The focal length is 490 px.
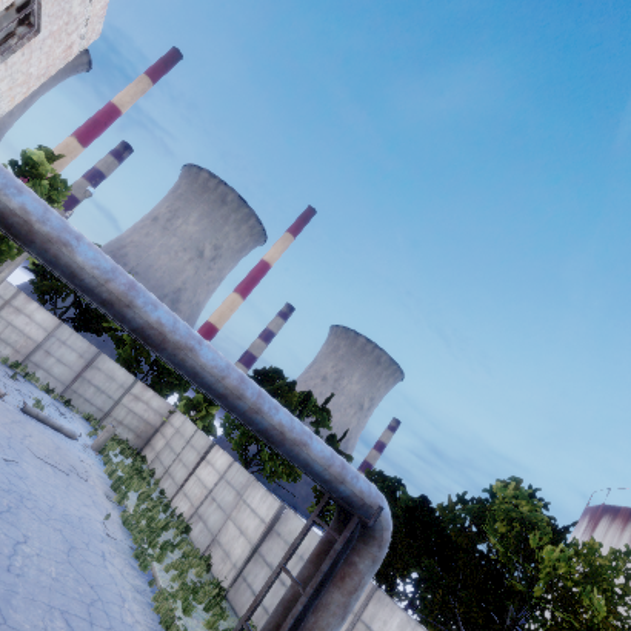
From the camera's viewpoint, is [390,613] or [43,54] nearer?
[390,613]

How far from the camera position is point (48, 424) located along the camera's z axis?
2231 cm

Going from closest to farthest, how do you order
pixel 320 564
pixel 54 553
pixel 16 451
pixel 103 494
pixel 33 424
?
pixel 320 564 → pixel 54 553 → pixel 16 451 → pixel 103 494 → pixel 33 424

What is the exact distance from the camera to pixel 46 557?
1129 centimetres

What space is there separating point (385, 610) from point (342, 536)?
636 centimetres

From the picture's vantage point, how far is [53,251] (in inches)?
236

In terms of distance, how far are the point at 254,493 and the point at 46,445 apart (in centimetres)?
843

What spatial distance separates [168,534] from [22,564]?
415 inches

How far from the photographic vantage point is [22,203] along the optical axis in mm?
5807

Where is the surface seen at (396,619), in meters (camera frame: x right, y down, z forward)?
(2.12, 7.94, 12.77)

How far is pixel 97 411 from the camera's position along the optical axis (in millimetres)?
31656

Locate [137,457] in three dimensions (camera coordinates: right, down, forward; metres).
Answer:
(-10.45, 8.42, 29.19)

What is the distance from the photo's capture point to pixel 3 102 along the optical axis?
606 inches

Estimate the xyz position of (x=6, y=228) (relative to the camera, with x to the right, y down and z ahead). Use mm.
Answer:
(-3622, -1016, 5865)

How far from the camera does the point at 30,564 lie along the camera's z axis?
10535 mm

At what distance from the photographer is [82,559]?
41.0 feet

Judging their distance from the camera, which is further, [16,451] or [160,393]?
[160,393]

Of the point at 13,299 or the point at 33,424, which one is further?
the point at 13,299

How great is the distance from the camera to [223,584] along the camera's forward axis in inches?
720

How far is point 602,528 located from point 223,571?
75.6m

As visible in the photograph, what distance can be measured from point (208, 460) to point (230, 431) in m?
3.99

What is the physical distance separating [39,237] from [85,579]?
9373 millimetres

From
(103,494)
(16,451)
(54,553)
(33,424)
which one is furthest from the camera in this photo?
(33,424)
